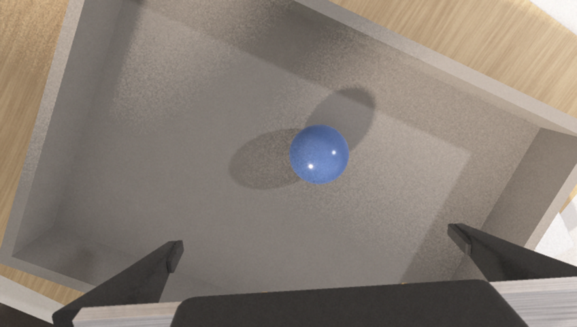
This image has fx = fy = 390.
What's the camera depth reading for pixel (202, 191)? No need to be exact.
Around 288 mm.
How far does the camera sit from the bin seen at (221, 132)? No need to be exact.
The camera is 277 mm from the bin seen at (221, 132).
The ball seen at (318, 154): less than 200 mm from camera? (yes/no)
no
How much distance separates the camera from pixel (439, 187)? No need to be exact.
Estimated at 291 mm.
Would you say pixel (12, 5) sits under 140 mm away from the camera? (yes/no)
no
